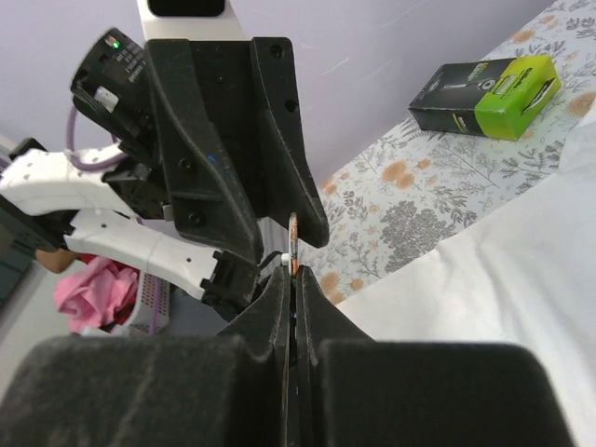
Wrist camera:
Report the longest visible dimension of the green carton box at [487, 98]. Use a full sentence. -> Taking its longest dimension, the green carton box at [487, 98] measures about 19.7 centimetres.
